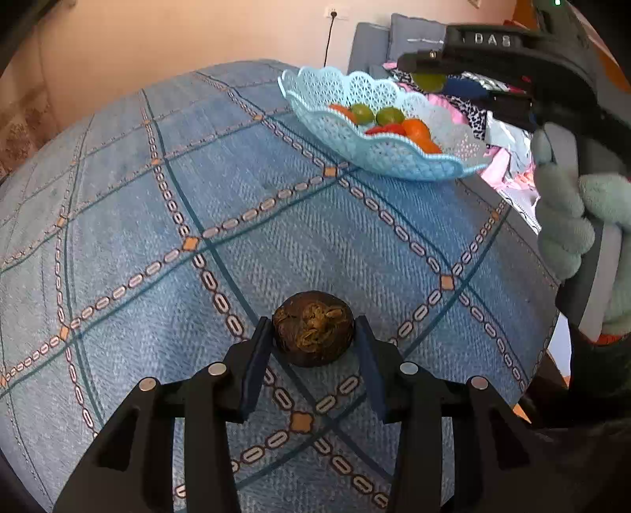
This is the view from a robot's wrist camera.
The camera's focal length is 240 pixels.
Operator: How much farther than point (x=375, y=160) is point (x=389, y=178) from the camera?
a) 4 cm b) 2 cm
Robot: a)
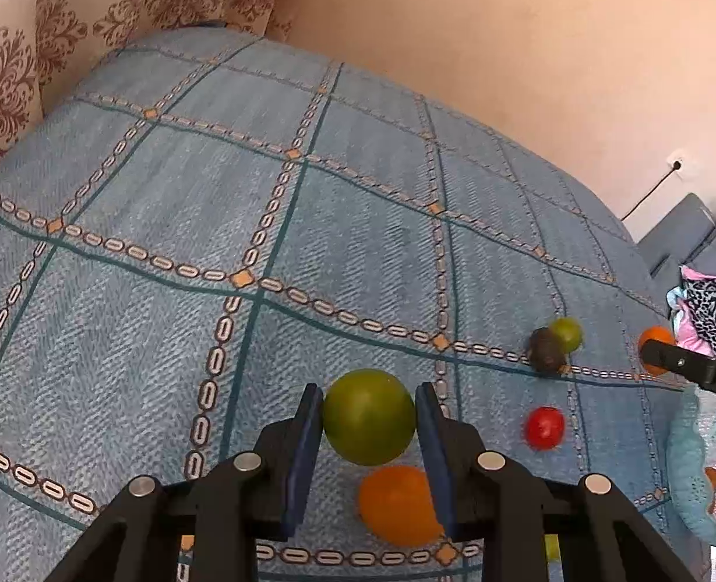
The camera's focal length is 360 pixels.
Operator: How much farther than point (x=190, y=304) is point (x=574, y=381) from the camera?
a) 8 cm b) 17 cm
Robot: a)
